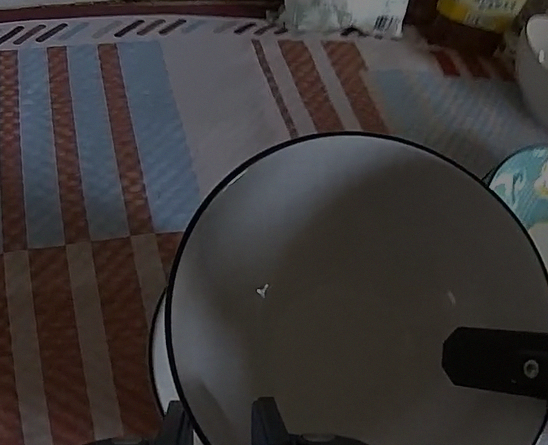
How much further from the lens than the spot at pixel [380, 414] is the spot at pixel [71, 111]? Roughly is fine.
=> 14 cm
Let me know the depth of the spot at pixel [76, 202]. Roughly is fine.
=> 28 cm
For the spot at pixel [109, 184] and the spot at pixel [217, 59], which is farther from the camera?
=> the spot at pixel [217, 59]
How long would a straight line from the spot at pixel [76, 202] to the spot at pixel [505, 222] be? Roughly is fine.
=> 20 cm
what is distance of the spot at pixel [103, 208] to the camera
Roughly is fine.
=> 29 cm
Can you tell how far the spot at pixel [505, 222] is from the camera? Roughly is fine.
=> 18 cm
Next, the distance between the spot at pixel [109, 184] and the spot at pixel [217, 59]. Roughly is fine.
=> 13 cm
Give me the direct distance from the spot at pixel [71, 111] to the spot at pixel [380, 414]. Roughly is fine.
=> 24 cm
